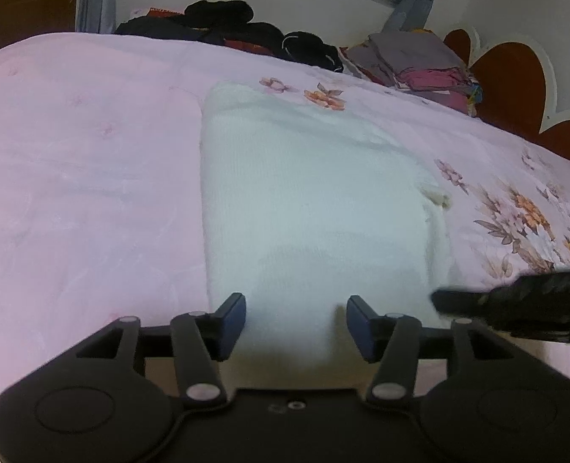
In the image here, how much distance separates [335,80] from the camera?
477mm

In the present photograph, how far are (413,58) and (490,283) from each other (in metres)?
1.499

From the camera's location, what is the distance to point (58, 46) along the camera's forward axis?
1.128ft

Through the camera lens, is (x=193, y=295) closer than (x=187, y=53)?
Yes

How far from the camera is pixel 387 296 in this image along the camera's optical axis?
180 mm

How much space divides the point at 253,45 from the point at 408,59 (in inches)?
32.59

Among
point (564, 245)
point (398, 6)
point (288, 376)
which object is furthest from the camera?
point (398, 6)

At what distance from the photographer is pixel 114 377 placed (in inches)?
2.38

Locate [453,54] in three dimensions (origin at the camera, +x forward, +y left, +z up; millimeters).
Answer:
(1349, -918, 975)

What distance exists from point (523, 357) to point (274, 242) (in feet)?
0.486

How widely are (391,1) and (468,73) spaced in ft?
2.365

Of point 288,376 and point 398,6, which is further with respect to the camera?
point 398,6

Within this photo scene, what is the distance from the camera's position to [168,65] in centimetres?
36.3

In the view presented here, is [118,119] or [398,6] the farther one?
[398,6]

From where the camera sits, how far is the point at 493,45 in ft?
4.189

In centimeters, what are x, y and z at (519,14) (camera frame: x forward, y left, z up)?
(110.0, -133.8, 125.8)

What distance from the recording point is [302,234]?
19.3 centimetres

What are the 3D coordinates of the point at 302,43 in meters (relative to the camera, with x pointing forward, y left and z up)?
(1.093, -0.065, 0.746)

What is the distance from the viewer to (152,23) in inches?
32.33

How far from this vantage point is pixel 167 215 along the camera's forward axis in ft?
0.704

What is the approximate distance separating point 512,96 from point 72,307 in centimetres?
185.5

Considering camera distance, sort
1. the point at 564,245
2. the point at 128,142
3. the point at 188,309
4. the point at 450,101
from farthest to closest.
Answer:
the point at 450,101
the point at 564,245
the point at 128,142
the point at 188,309

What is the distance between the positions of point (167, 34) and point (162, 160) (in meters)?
0.887
